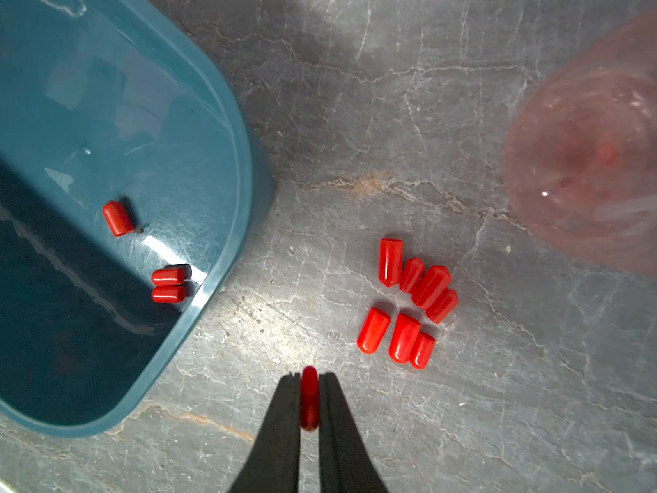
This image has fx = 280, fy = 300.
**For this image, determine the depth of the translucent pink cup at pixel (602, 170).**
5.5 in

**Work out how far point (592, 177) is from the camera's viewpoint.**
5.5 in

**Which of the two, point (247, 185) or point (153, 164), is further from the camera?**
point (153, 164)

**distance from camera to point (67, 240)?**
6.4 in

